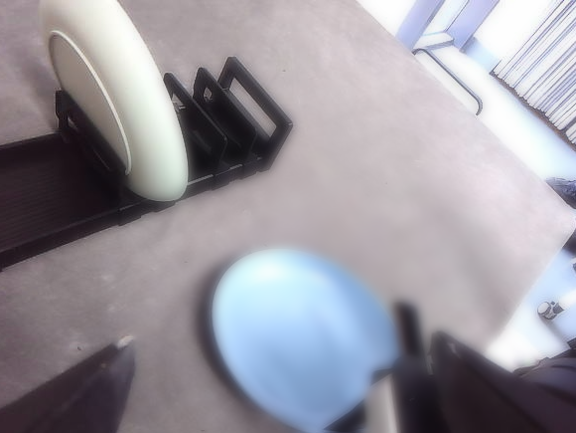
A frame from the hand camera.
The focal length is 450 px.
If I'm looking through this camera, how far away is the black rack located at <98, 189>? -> 449mm
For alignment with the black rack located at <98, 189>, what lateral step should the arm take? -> 186mm left
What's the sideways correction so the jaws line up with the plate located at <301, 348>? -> 16mm right
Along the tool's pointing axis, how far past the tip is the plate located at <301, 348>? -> 275mm
